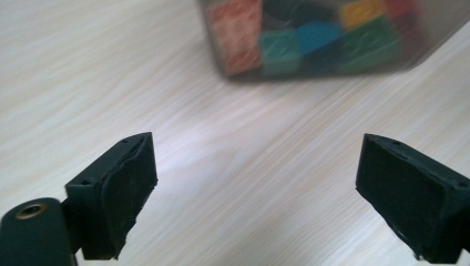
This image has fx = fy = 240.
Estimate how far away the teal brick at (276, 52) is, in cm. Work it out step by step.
True size ≈ 3.2 cm
Edges: (262, 55), (298, 49)
Size in the image = √((298 − 262)² + (55 − 49)²) = 36 px
Distance = focal length × true size / size in the image = 240 × 3.2 / 36 = 21.3 cm
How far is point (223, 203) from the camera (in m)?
0.175
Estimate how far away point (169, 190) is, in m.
0.182
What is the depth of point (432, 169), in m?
0.066
